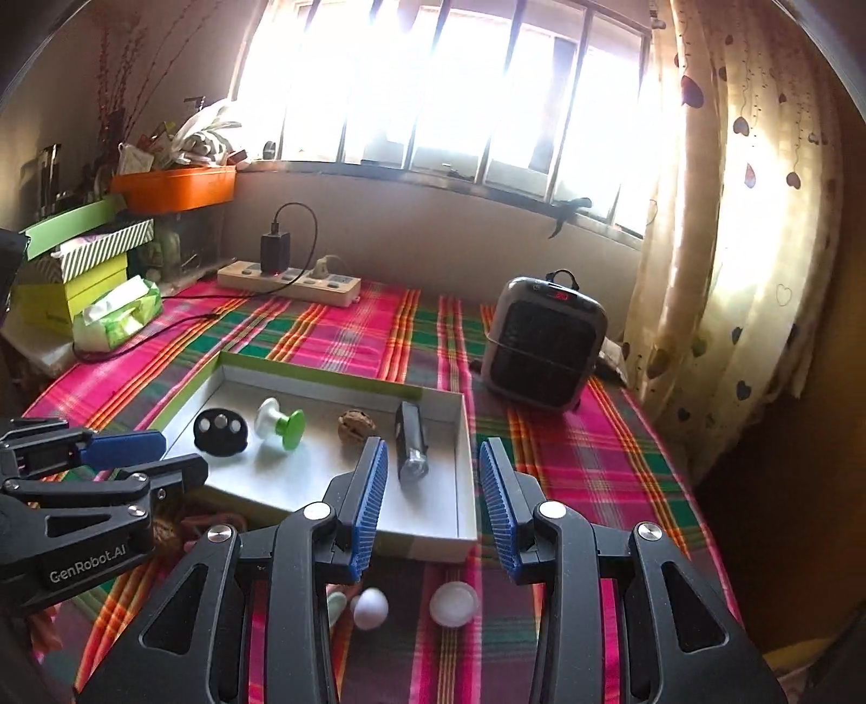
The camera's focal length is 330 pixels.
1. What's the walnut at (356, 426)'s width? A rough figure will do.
roughly 1 inch
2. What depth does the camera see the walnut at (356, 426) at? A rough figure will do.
It's about 10 inches away.
